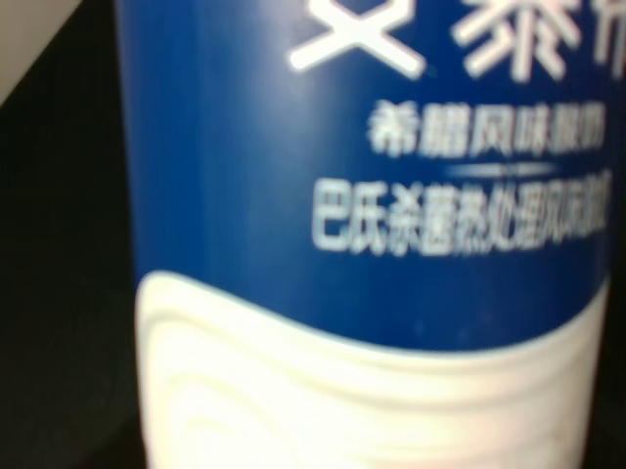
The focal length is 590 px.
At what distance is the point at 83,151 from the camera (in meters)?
0.430

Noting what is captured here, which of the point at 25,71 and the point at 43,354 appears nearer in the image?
the point at 43,354

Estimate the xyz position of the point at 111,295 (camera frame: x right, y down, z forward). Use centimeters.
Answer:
(-12.9, 4.2, 38.7)

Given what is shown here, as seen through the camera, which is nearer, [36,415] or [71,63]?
[36,415]

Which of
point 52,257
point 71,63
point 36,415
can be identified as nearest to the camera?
point 36,415

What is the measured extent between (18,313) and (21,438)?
3.16 inches

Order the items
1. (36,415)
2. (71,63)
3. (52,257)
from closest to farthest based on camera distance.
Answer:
(36,415)
(52,257)
(71,63)

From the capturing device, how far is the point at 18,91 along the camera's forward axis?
0.463 meters

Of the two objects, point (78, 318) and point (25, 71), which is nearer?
point (78, 318)

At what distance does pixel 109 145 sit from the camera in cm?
42.7

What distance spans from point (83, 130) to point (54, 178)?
4.1cm

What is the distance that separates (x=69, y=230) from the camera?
410mm

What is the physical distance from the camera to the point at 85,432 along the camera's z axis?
0.360m

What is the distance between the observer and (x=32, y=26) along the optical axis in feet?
1.512

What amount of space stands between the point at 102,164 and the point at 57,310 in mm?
105

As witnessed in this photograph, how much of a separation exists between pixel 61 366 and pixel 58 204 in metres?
0.114

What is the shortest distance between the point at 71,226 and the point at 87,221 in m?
0.012

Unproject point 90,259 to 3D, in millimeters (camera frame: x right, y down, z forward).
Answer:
(-148, 19, 399)

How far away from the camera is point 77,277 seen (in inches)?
15.62

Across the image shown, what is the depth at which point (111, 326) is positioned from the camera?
0.380m

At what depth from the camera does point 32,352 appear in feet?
1.266

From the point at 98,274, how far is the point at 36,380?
0.075 meters

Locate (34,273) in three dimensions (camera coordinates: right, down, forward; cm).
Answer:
(-18.7, 2.8, 40.6)
